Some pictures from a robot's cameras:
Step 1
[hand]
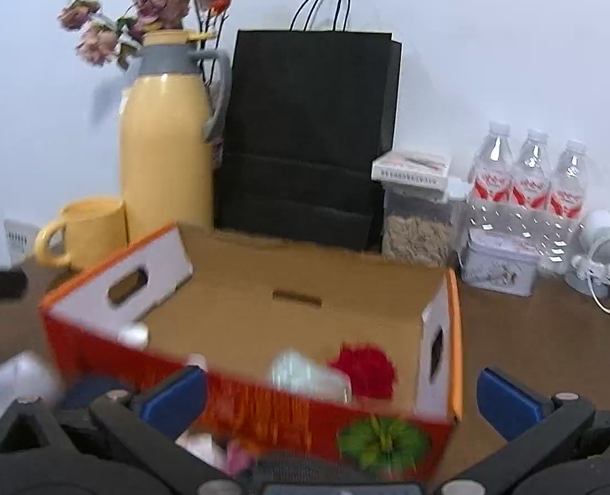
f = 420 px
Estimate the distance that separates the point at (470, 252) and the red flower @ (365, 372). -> 11.2 inches
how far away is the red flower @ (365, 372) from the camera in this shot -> 13.3 inches
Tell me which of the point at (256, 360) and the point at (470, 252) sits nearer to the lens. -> The point at (256, 360)
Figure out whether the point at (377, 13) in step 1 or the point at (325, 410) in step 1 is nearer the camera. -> The point at (325, 410) in step 1
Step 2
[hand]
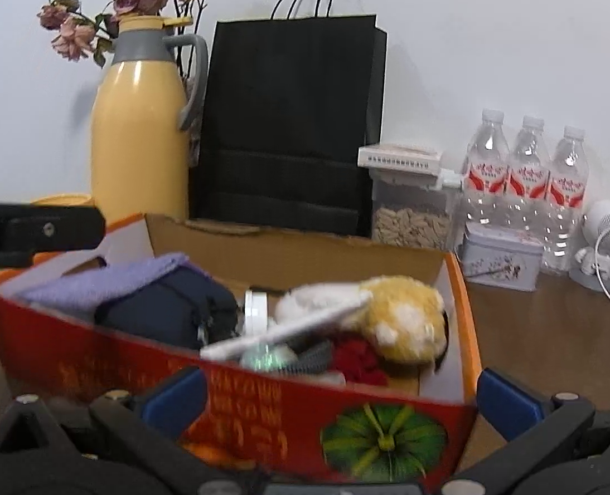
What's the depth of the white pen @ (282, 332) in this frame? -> 9.2 inches
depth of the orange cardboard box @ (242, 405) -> 7.3 inches
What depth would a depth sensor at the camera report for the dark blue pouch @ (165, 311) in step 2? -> 11.0 inches
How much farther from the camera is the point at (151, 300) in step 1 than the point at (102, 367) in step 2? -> 8.9 inches
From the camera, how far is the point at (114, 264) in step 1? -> 15.3 inches
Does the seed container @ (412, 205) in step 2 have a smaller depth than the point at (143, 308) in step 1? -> No
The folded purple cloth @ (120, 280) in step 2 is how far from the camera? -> 11.1 inches
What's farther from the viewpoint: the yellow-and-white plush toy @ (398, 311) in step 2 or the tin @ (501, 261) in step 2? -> The tin
